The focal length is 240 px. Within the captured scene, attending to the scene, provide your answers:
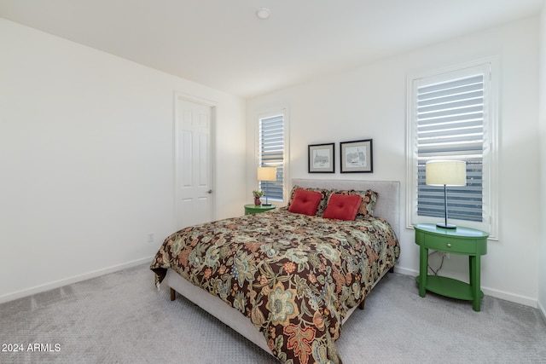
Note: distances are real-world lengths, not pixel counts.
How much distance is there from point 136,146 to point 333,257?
112 inches

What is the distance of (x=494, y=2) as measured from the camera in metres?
2.03

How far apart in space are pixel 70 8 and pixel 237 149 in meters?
2.79

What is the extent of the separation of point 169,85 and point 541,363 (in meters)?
4.54

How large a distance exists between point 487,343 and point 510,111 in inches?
80.7

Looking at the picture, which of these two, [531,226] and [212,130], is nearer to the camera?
[531,226]

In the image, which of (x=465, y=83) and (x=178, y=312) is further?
(x=465, y=83)

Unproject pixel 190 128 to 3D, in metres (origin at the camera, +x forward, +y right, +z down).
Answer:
(3.82, -1.31, -0.86)

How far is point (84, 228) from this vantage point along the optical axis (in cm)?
273

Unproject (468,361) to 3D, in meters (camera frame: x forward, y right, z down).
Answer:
(1.52, 1.25, 1.15)

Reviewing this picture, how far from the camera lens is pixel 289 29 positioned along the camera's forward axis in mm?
2404

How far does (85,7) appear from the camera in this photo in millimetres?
2102

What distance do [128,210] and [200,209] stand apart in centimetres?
113

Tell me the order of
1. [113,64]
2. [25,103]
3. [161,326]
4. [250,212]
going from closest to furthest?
1. [161,326]
2. [25,103]
3. [113,64]
4. [250,212]

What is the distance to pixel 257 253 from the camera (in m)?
1.61

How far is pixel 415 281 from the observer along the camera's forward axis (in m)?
2.65

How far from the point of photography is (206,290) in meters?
1.79

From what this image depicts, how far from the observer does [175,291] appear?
7.53 feet

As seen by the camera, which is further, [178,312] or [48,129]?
[48,129]

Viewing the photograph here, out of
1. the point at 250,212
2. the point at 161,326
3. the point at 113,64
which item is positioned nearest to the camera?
the point at 161,326

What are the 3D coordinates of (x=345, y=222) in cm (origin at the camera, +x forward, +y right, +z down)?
(254, 77, 43)

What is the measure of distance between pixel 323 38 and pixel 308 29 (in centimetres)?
25

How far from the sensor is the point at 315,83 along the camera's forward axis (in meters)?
3.65
